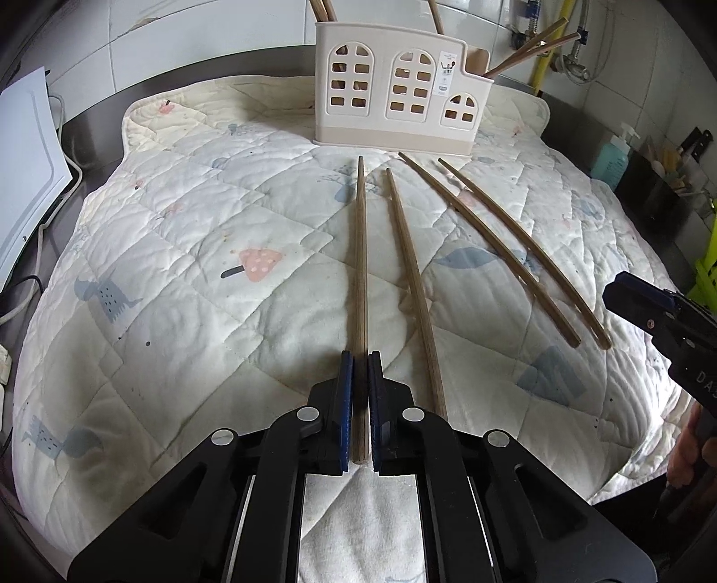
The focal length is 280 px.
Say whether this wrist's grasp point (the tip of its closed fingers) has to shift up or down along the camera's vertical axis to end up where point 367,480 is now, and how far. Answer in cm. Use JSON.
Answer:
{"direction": "down", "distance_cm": 4.3}

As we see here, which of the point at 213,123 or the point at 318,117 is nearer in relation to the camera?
the point at 318,117

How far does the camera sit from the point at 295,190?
0.208m

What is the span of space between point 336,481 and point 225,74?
18.33 inches

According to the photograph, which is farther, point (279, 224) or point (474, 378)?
point (279, 224)

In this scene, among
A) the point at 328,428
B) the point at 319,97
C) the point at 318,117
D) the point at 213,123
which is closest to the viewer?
the point at 328,428

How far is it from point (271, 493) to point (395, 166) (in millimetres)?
264

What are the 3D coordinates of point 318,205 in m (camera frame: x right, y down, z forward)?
(-0.032, -0.063, 0.197)

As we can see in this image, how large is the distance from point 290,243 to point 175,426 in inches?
4.98

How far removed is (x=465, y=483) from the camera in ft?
0.164

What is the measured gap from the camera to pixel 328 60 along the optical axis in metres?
0.198

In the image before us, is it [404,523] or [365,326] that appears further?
[365,326]

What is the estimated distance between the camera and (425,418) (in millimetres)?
76

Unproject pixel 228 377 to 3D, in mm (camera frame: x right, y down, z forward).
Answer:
(-63, 41, 115)

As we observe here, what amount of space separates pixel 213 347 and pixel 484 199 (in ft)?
0.783

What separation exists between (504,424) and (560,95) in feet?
2.272

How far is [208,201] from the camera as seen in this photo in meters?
0.196

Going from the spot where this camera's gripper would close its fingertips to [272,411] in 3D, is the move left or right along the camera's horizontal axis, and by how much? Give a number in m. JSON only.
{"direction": "left", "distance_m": 0.039}

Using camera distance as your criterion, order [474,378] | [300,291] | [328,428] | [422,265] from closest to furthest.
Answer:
[328,428]
[474,378]
[300,291]
[422,265]

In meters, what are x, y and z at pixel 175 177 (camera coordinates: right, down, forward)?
(-0.193, -0.116, 0.222)

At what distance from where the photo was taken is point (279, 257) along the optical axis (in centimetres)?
16.2

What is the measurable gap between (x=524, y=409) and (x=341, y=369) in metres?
0.098

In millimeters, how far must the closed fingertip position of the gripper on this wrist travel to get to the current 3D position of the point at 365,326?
18

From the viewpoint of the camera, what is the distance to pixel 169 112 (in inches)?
10.70

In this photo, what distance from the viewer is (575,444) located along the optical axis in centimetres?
9.9

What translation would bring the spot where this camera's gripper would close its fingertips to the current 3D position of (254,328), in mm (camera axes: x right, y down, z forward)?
(-54, -15, 2)

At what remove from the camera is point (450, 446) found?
6.4 cm
